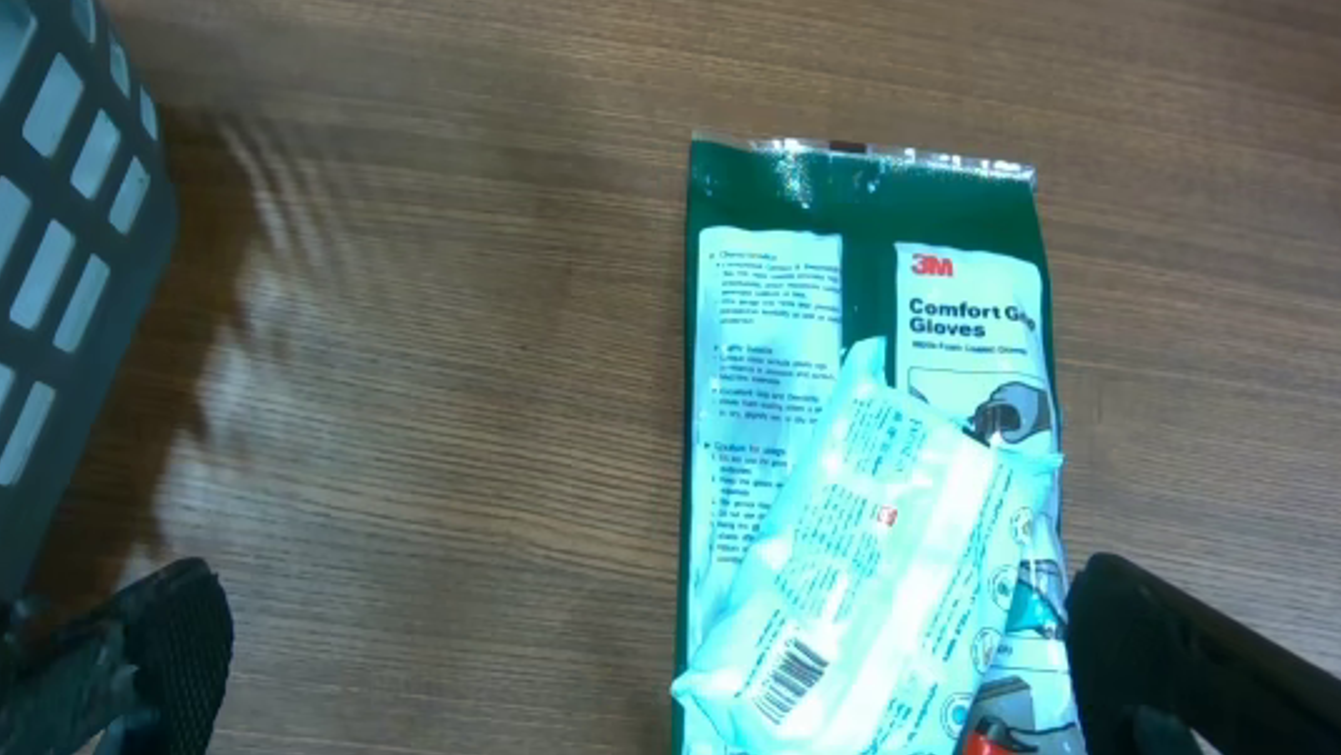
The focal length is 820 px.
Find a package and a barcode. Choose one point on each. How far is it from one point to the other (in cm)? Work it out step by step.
Package: pixel (848, 643), depth ≈ 22.4 cm
Barcode: pixel (798, 668), depth ≈ 22.4 cm
Gap in the image plane ≈ 1.5 cm
Depth gap = 22.4 − 22.4 = 0.0 cm
Distance = √(gap in the image plane² + depth gap²) = √(1.5² + 0.0²) = 1.5 cm
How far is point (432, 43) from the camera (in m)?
0.32
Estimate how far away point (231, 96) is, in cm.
30.1
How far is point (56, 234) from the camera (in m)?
0.20
